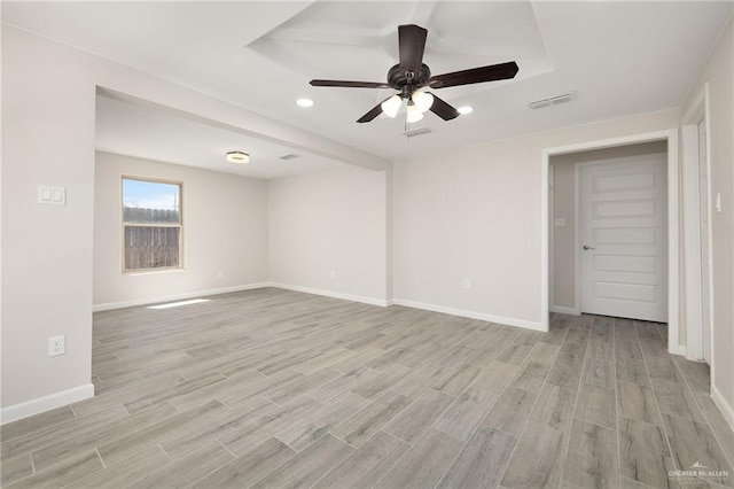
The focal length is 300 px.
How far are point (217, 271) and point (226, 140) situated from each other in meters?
3.15

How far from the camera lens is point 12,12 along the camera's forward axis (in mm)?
1792

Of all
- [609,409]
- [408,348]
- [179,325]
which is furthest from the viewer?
[179,325]

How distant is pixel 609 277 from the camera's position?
4.41 metres

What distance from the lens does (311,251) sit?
21.1 feet

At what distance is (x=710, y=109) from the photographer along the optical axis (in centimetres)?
219

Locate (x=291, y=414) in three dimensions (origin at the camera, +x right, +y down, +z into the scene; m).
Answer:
(-0.49, 1.12, 2.00)

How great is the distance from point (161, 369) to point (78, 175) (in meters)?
1.69

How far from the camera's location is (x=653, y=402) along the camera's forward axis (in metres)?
2.14

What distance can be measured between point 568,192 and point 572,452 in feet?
13.3

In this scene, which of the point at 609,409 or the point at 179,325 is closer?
the point at 609,409

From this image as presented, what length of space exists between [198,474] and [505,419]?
177 cm

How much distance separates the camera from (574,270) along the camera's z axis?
15.0ft

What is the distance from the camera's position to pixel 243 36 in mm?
2027

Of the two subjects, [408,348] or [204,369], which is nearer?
[204,369]

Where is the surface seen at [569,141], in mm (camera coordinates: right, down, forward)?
(2401, -1217, 3615)

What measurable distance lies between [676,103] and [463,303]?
3131mm

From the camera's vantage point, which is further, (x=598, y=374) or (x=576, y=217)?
(x=576, y=217)

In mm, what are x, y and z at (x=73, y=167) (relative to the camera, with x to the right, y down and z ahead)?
(-2035, -538, 2117)

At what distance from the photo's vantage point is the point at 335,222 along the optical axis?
5.99 meters

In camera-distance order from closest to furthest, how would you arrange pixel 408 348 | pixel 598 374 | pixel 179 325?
pixel 598 374 → pixel 408 348 → pixel 179 325

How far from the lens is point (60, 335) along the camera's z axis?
207 cm

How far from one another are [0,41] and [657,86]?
481cm
